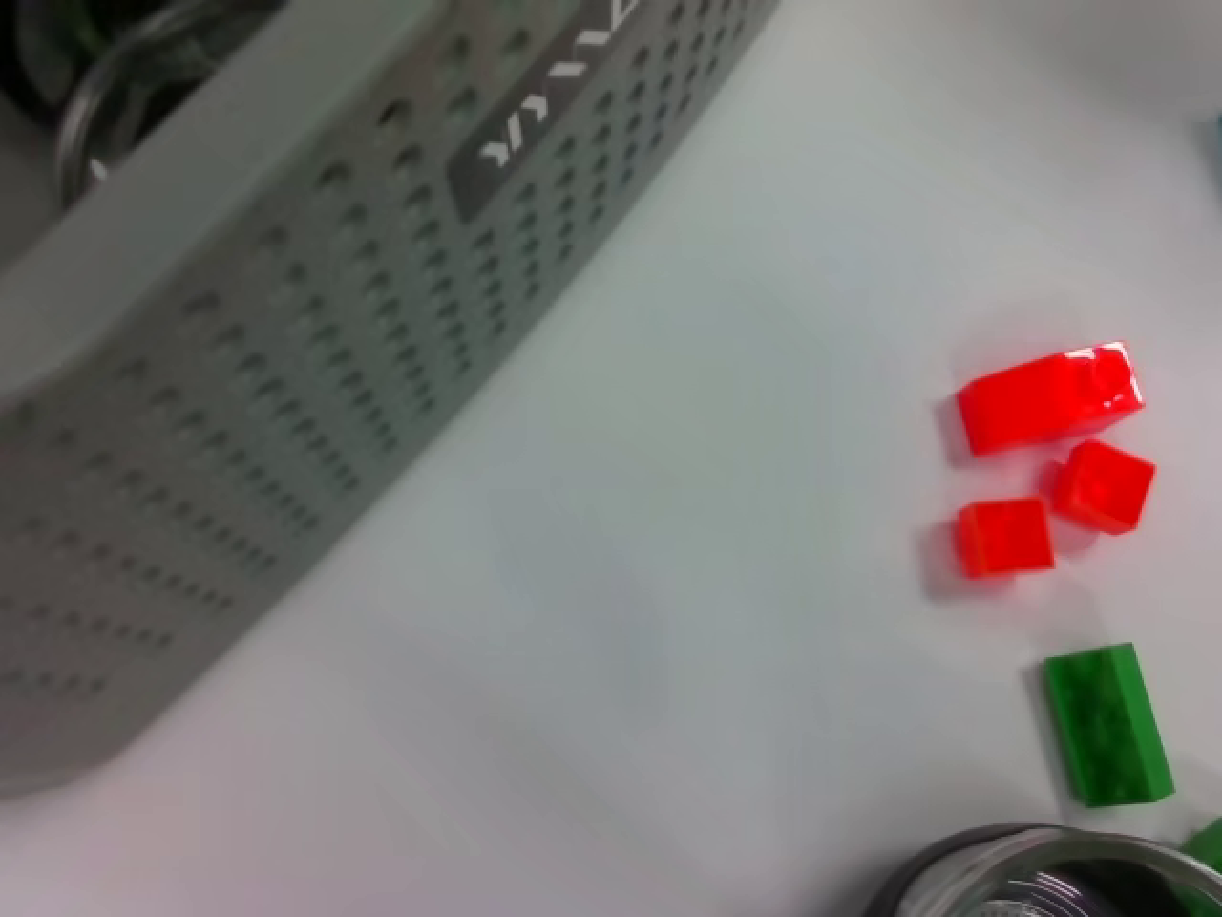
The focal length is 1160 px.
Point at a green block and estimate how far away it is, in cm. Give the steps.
Pixel: (1114, 753)
Edges: (1087, 652), (1127, 802)
Span in the image = √((1127 - 1087)² + (802 - 652)²) = 155 px
Real span ≈ 3.1 cm
Depth = focal length · real span / span in the image = 1160 · 3.1 / 155 = 23.2 cm
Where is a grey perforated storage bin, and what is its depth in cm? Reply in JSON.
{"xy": [264, 314], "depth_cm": 13.9}
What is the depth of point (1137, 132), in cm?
28.3
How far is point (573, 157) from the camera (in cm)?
19.4
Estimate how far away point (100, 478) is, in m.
0.135
